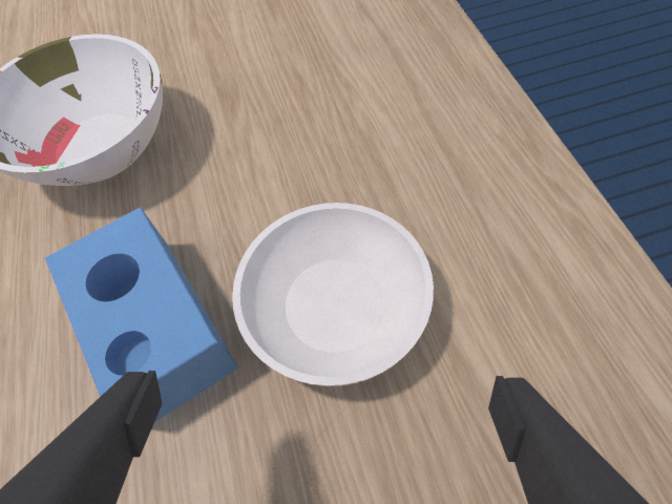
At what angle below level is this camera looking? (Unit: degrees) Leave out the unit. 60
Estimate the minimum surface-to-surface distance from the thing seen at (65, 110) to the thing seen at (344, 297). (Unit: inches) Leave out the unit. 3
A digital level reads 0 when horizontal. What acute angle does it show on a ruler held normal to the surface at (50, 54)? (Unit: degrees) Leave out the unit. 11
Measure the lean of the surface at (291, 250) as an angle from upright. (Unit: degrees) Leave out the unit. 46
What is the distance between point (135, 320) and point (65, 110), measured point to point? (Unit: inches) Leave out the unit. 7
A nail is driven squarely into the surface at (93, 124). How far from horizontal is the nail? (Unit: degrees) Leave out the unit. 90
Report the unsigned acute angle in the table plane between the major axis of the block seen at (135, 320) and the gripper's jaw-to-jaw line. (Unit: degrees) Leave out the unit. 56
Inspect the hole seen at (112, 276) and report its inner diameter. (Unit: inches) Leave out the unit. 1
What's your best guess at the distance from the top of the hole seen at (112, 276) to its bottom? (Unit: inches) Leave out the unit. 1
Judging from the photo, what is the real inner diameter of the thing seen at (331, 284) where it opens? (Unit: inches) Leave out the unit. 3
